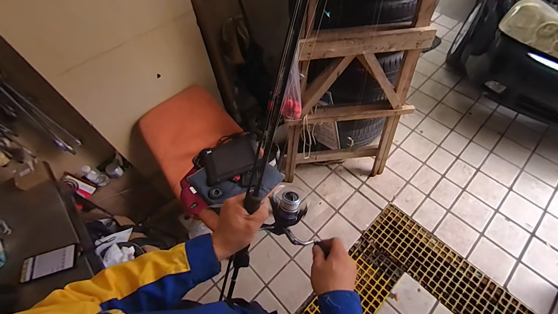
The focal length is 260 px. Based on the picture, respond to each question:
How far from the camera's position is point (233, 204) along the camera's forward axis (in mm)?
474

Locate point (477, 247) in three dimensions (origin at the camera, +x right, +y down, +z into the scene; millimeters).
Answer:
(1175, 533, 1520)

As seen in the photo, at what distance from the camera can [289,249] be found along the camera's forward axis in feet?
5.137

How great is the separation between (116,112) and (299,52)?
86.3cm

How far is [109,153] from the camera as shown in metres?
1.365

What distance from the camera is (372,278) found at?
1489 mm

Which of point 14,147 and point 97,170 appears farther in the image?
point 97,170

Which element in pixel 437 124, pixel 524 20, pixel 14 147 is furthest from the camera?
pixel 437 124

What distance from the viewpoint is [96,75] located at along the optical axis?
100.8 centimetres

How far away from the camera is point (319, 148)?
1638 millimetres

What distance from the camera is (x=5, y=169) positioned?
1083 millimetres

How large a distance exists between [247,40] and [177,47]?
1.367 ft

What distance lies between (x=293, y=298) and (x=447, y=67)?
7.753 ft

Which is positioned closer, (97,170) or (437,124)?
(97,170)

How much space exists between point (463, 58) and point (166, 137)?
7.527ft

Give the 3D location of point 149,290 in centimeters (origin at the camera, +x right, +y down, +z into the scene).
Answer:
(-20.5, 21.2, 40.8)

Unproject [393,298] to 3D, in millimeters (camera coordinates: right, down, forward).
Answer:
(628, 774, 1405)

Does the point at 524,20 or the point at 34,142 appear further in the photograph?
the point at 524,20

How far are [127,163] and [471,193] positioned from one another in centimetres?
212.8

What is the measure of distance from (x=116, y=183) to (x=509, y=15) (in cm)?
262.5

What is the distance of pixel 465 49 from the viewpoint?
206.9 cm

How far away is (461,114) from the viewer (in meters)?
2.084

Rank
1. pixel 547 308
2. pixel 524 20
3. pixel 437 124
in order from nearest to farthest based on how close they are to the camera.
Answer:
pixel 547 308, pixel 524 20, pixel 437 124
